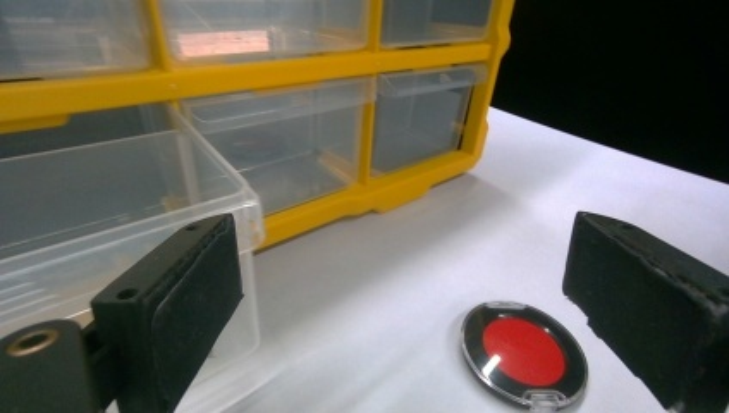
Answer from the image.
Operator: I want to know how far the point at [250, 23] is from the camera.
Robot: 18.3 centimetres
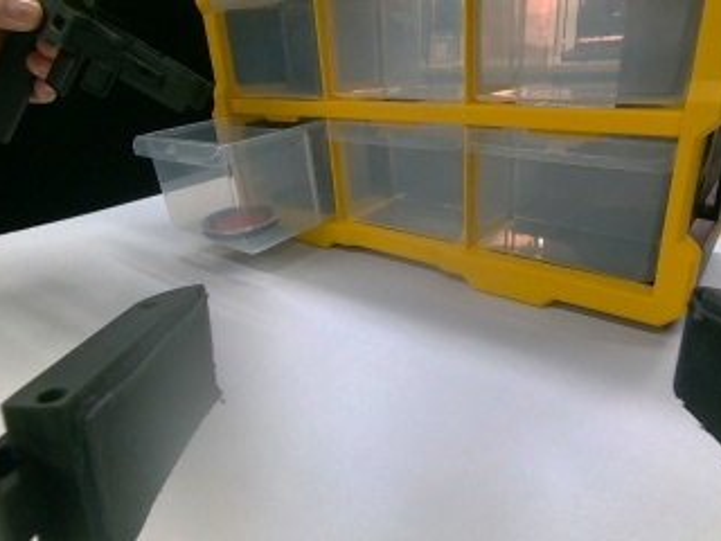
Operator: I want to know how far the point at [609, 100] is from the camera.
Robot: 24.0 centimetres
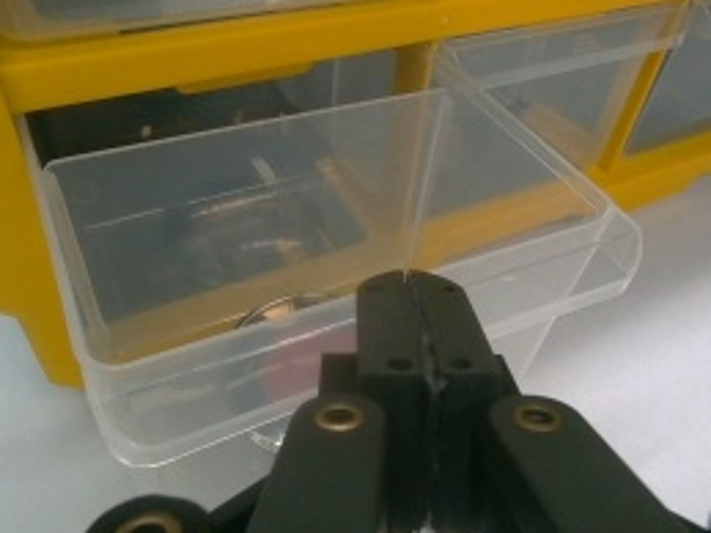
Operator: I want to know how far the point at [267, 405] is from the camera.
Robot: 10.5 centimetres
